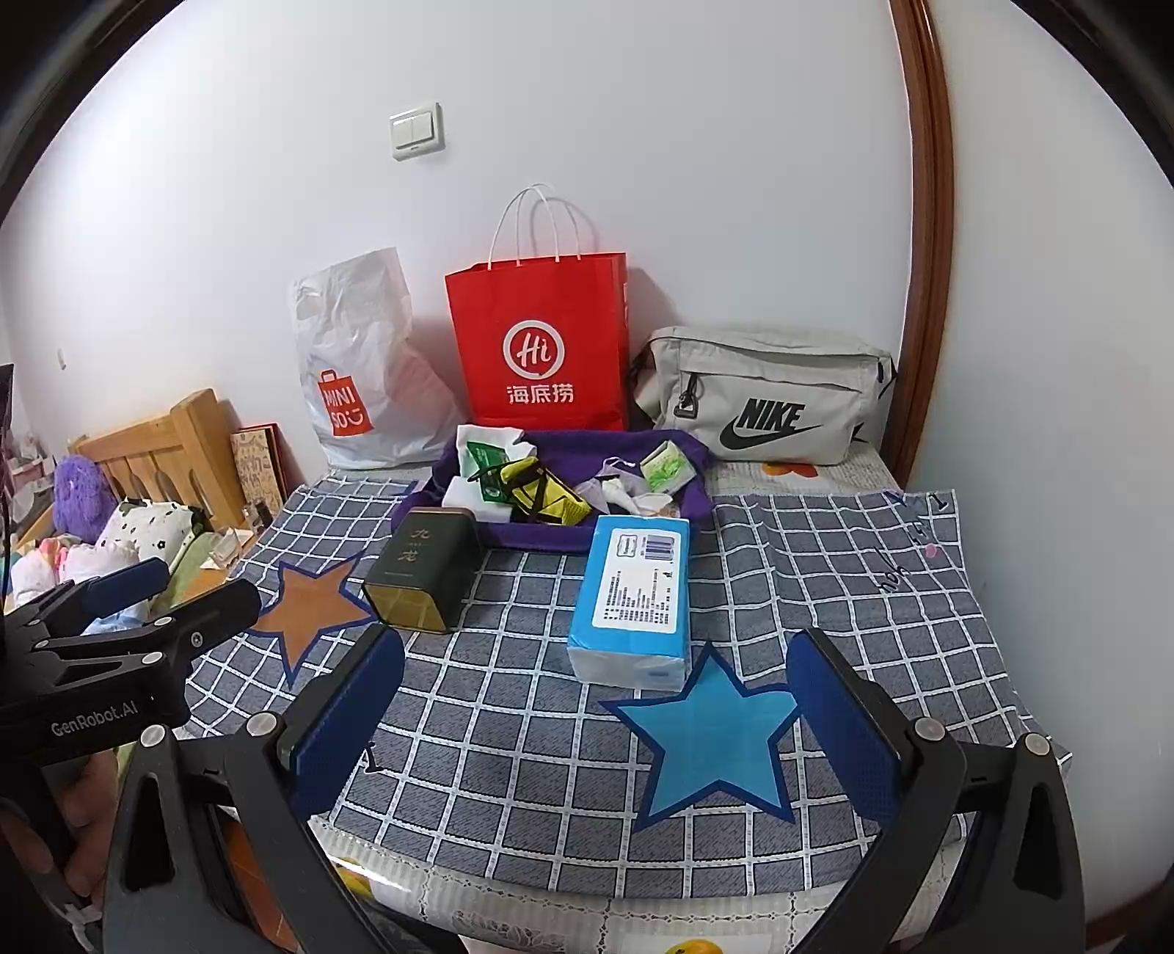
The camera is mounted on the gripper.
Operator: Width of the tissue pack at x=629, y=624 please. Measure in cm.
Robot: 9 cm
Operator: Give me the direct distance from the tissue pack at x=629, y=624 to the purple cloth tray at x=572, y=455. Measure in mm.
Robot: 346 mm
